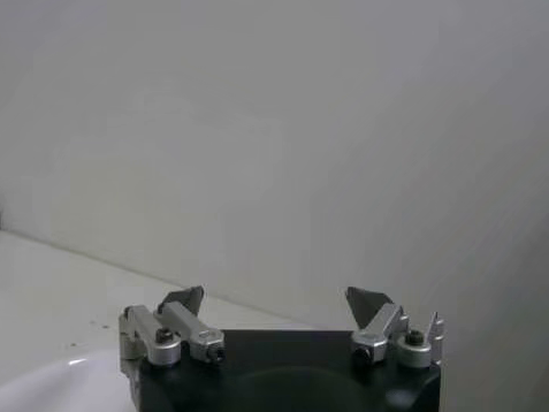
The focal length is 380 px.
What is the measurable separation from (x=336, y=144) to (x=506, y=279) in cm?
32.1

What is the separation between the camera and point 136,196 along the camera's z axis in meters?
0.57

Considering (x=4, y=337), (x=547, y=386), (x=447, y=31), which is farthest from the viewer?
(x=547, y=386)

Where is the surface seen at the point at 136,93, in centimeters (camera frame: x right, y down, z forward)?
(-20.4, -16.5, 55.0)

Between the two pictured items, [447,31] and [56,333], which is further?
[447,31]

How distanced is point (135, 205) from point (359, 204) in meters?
0.34

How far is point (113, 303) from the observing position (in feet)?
1.46

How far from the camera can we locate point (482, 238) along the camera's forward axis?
557mm

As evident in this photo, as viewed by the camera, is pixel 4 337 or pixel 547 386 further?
pixel 547 386

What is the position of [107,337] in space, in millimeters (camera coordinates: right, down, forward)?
(-168, 132, 370)

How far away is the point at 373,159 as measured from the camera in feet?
1.78

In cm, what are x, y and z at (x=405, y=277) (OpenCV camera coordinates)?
(19.5, 10.7, 57.2)

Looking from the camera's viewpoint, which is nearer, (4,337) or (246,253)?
(4,337)

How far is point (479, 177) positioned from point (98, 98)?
22.12 inches

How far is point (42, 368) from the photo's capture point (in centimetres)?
27.2

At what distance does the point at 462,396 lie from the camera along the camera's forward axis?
60.6 cm

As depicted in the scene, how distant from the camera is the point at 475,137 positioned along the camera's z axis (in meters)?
0.53

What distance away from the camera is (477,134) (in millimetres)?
529

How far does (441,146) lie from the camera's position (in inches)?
21.02

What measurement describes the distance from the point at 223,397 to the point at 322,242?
0.45m

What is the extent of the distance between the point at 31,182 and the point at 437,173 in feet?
1.99

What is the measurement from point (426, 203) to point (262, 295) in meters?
0.28

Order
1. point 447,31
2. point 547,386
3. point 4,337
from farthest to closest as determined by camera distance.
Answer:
1. point 547,386
2. point 447,31
3. point 4,337
